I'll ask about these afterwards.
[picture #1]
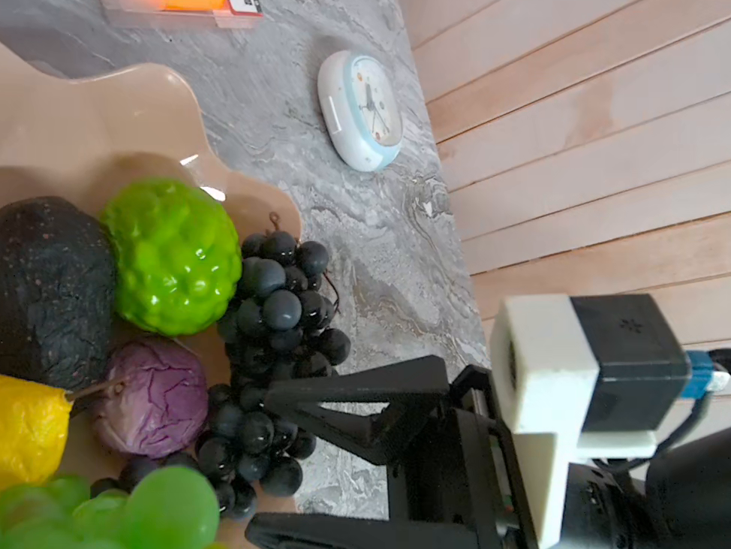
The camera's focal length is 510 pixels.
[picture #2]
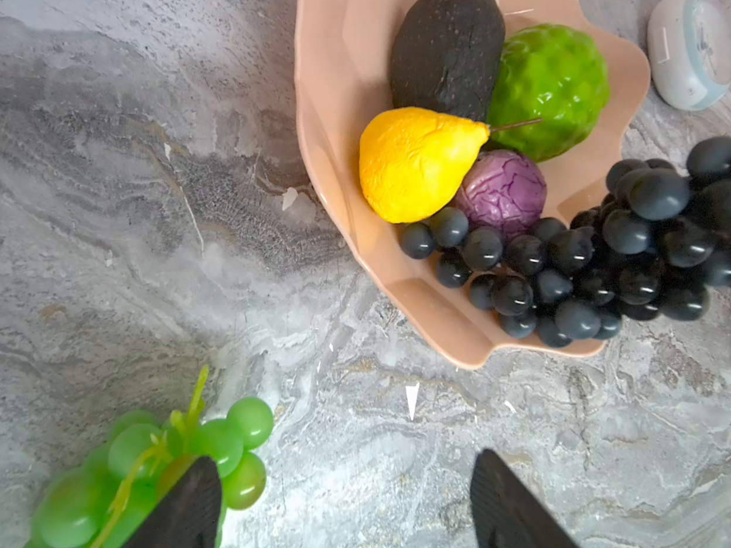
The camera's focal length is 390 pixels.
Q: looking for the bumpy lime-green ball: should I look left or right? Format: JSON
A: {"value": "right"}
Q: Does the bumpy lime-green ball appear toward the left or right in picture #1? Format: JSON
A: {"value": "left"}
